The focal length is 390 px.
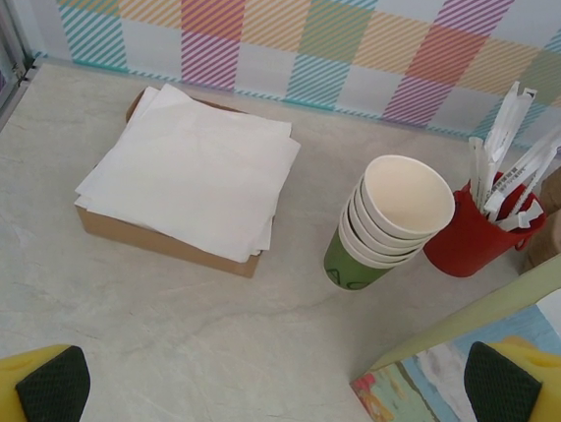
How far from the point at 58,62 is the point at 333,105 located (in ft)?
1.493

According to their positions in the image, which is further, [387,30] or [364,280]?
[387,30]

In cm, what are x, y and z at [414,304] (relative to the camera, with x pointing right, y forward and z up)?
(16.9, 48.7, -11.8)

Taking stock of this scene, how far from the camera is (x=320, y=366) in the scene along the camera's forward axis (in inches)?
16.55

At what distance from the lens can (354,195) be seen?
1.222 feet

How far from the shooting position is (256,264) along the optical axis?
0.440 m

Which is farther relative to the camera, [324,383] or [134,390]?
[324,383]

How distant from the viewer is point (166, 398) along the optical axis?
14.64 inches

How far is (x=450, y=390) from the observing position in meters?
0.268

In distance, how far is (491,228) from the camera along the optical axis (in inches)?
17.03

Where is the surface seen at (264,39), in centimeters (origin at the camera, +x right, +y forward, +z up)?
(-2.3, 57.7, 25.5)

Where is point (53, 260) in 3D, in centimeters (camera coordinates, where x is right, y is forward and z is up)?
(-25.4, 42.3, -5.5)

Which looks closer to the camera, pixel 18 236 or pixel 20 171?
pixel 18 236

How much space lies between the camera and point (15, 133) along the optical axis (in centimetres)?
50.3

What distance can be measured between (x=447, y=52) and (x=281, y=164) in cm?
32.4

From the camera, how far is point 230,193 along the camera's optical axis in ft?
1.460

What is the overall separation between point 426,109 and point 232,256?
0.466m

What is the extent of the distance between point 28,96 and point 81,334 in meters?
0.363

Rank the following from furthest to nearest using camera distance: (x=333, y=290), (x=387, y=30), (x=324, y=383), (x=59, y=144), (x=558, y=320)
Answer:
(x=387, y=30) > (x=59, y=144) > (x=333, y=290) > (x=324, y=383) > (x=558, y=320)

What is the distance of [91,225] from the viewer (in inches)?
17.01

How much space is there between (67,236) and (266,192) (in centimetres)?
23.8

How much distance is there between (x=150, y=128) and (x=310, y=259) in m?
0.258

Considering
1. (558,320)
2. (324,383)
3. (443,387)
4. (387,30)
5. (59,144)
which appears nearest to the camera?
(558,320)
